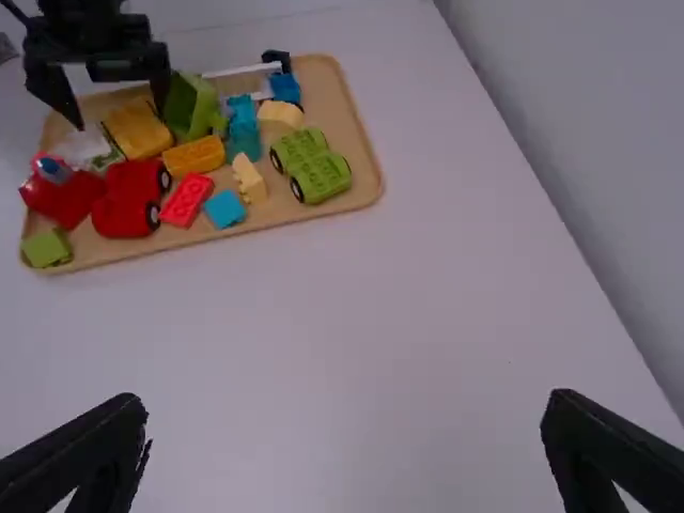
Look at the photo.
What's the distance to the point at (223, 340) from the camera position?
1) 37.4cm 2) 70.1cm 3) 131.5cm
1
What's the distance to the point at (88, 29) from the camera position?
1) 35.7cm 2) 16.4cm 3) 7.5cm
1
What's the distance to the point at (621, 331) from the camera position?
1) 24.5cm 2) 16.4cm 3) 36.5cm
3
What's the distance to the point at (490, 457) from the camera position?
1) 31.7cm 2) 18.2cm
1
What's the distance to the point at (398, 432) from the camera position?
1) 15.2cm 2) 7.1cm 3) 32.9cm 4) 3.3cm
3
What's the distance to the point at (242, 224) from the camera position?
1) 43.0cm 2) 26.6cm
1
